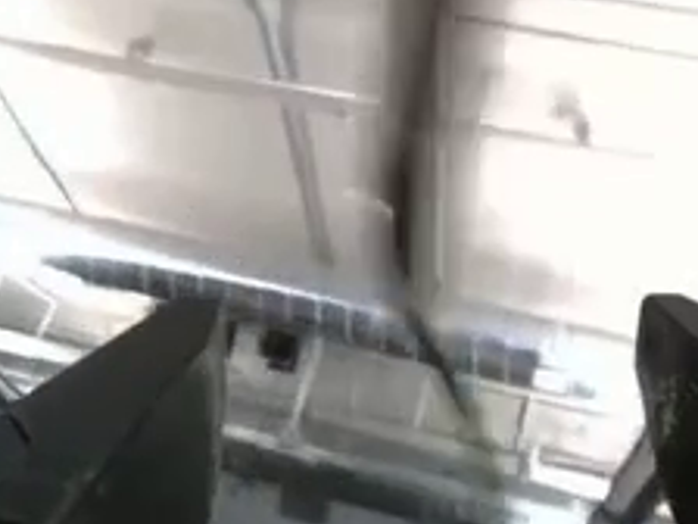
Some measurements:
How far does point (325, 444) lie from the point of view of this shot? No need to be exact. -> 475cm
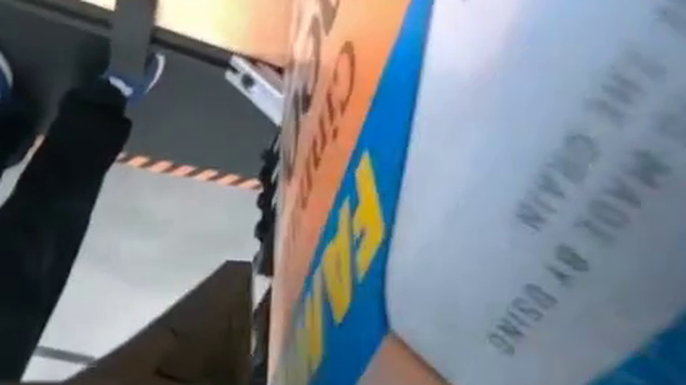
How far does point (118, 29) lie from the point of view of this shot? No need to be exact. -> 32cm
